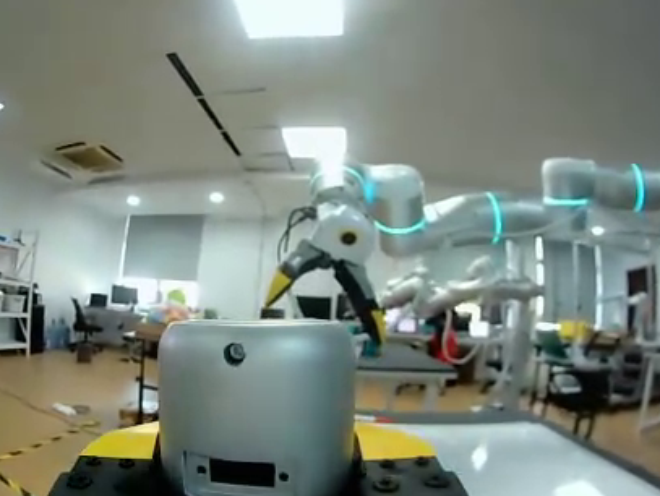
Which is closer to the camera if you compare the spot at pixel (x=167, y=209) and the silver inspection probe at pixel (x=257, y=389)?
The silver inspection probe at pixel (x=257, y=389)

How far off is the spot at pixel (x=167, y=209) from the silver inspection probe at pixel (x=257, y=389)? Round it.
5.6 m

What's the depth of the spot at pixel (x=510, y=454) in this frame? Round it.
0.4 m

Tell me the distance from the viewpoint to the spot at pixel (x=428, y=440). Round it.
0.5 m

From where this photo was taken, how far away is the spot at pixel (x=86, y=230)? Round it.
4.6 m

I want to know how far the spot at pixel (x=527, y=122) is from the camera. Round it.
2.6 m

